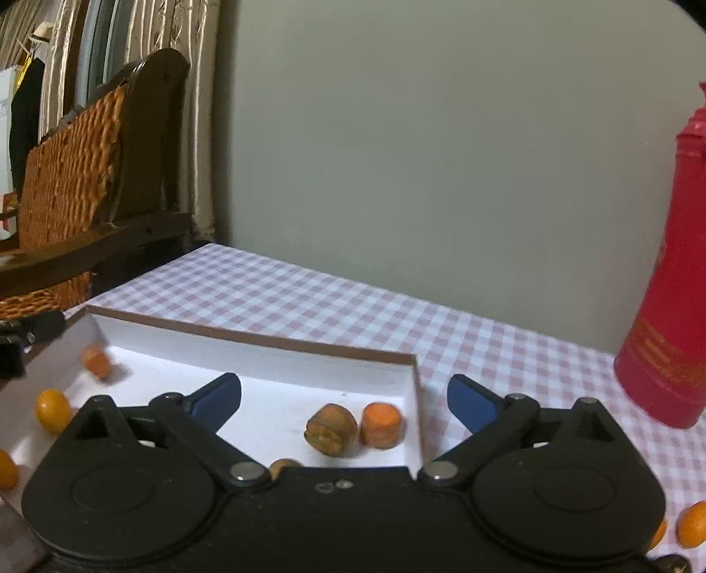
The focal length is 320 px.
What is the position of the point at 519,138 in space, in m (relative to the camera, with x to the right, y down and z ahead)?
(0.212, -0.195, 0.324)

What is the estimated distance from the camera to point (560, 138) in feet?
0.972

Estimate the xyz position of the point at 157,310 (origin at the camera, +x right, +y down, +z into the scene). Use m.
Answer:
(-0.232, 0.016, 0.357)

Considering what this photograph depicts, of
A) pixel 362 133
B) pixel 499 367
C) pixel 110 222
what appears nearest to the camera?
pixel 499 367

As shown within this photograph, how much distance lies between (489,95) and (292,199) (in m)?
0.345

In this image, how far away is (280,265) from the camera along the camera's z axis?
0.502 meters

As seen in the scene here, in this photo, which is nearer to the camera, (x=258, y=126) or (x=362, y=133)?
(x=362, y=133)

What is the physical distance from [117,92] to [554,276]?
2.654 ft

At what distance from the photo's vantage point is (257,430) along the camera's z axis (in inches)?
8.48

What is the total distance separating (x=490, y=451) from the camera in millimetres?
61

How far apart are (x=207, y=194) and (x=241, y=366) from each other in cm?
44.0

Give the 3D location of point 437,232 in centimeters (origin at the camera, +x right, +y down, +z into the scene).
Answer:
(12.4, -8.9, 42.4)

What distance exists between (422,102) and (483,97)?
0.268ft

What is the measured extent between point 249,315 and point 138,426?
0.299m

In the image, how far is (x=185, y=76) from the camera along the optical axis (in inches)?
18.27

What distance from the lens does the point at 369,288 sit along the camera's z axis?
0.450 meters

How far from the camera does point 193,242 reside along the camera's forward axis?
0.592 m

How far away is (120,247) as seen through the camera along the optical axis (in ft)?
1.429

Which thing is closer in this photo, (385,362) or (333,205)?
(385,362)

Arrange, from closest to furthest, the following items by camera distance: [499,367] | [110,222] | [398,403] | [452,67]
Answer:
[398,403] → [499,367] → [452,67] → [110,222]

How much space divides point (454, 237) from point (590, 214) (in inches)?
7.46

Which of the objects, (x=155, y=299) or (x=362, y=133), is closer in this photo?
(x=155, y=299)

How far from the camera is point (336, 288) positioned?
0.445 m
